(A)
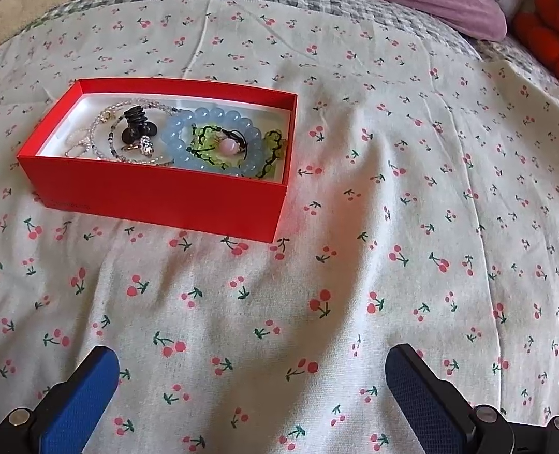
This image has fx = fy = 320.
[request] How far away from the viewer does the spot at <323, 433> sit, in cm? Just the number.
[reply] 14.0
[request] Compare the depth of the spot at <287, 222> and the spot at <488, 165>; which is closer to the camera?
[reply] spot at <287, 222>
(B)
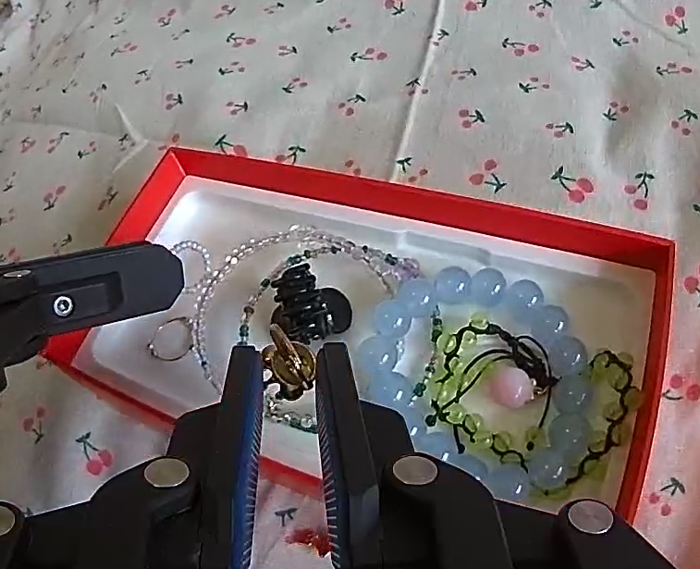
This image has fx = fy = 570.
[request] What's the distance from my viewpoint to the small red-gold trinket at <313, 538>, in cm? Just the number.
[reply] 17.5
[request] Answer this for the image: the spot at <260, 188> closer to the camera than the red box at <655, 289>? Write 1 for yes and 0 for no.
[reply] 0
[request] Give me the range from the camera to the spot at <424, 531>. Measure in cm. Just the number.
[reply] 7.6
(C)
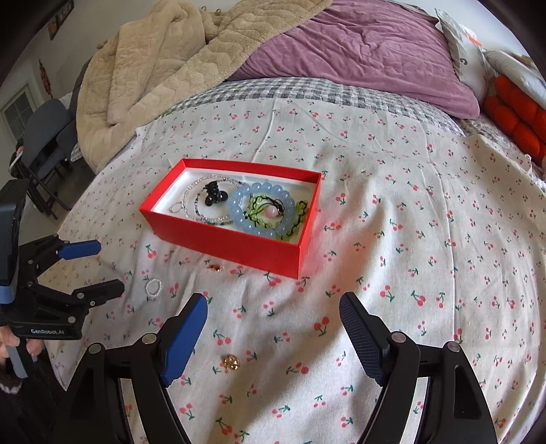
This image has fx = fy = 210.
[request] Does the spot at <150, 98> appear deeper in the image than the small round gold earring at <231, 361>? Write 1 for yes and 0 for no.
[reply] 1
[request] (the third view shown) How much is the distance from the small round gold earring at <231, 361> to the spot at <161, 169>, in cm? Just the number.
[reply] 32.6
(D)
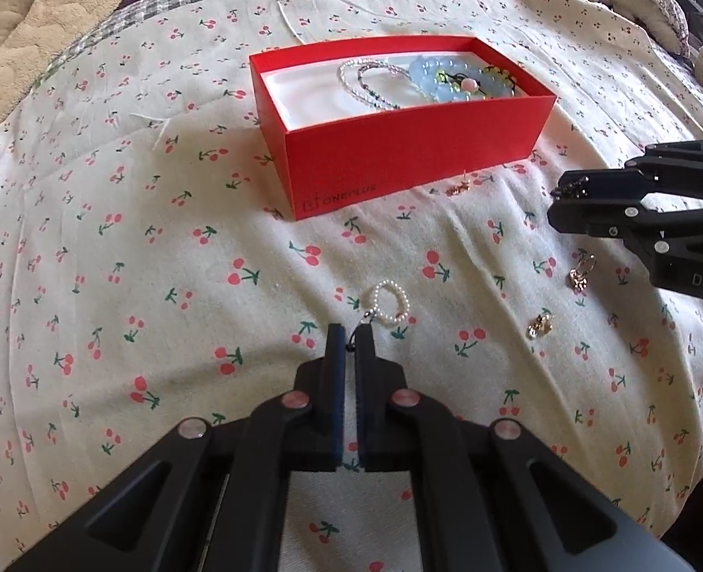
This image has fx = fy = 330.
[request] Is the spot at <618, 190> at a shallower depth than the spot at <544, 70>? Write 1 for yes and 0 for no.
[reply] 1
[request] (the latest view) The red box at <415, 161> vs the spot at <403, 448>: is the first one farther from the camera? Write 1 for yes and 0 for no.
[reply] 1
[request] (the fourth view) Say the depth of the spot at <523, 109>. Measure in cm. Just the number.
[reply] 15.7
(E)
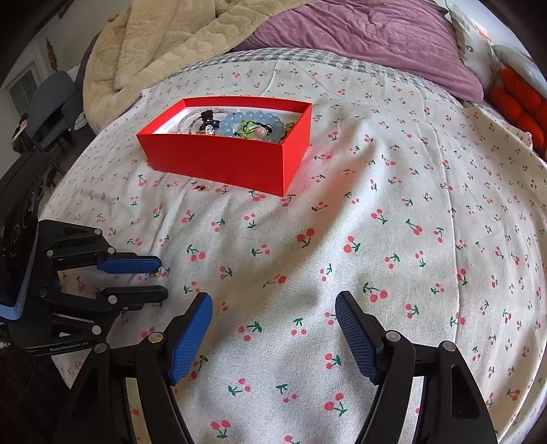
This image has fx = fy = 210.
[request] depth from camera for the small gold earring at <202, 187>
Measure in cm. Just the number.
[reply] 19.9
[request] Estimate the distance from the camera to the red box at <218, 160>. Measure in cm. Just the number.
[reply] 17.6
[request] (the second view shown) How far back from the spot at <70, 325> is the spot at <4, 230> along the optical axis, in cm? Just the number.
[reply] 14.8
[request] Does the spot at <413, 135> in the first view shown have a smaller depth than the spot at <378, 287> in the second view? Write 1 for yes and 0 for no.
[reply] 0
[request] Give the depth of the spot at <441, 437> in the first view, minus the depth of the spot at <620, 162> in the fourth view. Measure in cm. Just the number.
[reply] -14.3
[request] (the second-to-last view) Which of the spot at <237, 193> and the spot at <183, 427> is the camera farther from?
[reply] spot at <237, 193>
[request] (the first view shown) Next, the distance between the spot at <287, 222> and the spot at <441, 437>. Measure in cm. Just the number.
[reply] 16.9
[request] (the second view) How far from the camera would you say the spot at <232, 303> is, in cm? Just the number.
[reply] 17.8
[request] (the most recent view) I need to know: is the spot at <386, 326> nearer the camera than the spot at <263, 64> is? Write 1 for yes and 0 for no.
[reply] 1
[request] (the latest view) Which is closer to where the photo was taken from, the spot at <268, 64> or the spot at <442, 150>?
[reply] spot at <442, 150>
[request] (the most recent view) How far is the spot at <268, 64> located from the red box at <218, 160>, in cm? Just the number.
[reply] 30.7
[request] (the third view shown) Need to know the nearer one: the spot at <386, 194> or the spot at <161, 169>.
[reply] spot at <386, 194>
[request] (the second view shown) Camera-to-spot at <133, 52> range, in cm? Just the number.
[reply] 30.9
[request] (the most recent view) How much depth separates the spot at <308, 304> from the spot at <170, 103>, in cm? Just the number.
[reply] 18.2
